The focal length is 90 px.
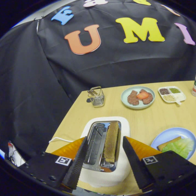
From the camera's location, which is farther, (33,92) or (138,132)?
(33,92)

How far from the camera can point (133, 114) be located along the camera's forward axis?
40.0cm

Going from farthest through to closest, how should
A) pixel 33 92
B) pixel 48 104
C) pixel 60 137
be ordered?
pixel 48 104 > pixel 33 92 > pixel 60 137

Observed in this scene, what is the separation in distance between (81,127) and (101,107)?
180 millimetres

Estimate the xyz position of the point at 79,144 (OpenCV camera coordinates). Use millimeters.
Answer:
(-29, 78, 111)

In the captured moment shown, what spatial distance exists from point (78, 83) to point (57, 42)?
54.0 cm

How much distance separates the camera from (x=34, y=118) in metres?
0.633

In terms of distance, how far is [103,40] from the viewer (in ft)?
1.817

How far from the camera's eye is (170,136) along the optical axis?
0.714ft

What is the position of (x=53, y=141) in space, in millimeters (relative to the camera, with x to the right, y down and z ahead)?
(-261, 275, 388)

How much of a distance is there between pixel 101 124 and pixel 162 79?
763 millimetres

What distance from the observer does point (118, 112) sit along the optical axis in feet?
1.471

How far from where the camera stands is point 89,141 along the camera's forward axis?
0.592 feet

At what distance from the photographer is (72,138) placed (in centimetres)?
38.9

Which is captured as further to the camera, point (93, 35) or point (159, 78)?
point (159, 78)

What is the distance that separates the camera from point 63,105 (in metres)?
0.895

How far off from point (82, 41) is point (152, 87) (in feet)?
2.322
